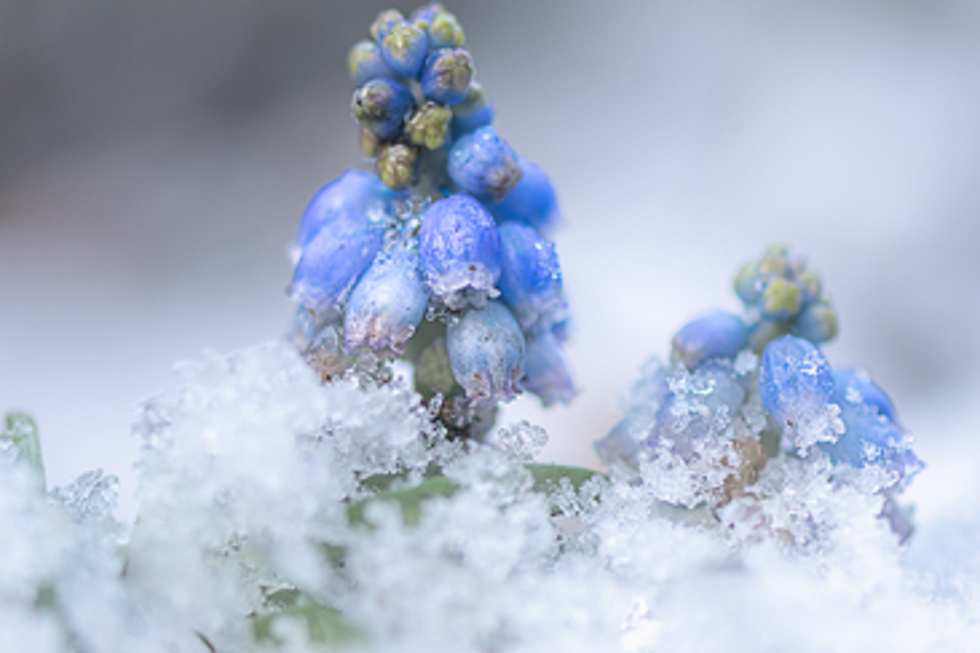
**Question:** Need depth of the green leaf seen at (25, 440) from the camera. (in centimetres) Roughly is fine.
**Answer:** 9

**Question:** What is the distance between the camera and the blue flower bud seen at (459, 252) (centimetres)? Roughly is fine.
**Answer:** 9

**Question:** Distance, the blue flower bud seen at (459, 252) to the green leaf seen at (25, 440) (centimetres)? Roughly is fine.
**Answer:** 2

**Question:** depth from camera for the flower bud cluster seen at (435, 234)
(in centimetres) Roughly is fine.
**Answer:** 9

